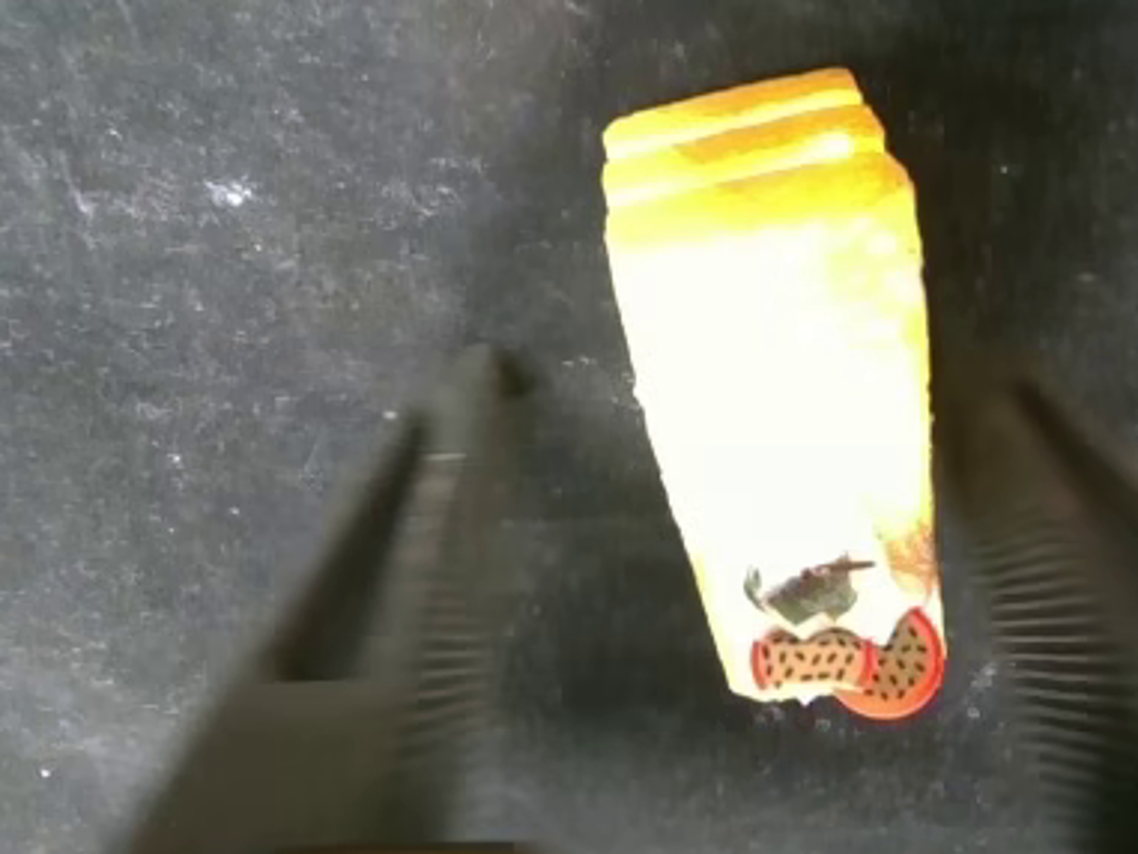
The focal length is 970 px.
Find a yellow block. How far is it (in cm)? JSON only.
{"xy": [760, 234], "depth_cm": 7.7}
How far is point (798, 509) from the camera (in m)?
0.09
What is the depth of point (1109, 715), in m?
0.07
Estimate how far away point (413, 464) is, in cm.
9.6
